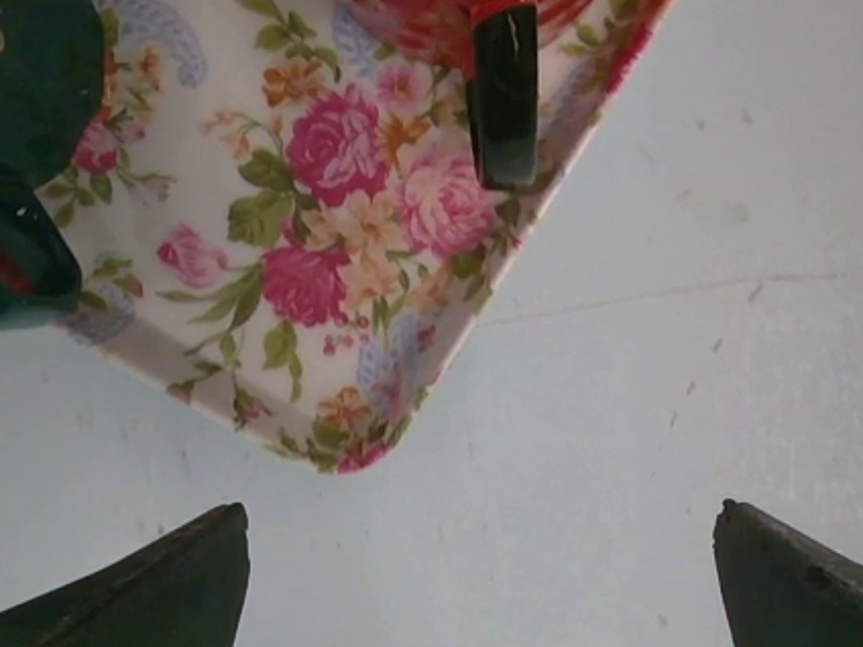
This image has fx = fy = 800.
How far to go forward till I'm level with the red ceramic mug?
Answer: 0.073 meters
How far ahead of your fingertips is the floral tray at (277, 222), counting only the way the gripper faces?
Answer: 0.114 meters
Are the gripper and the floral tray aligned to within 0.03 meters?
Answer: nope
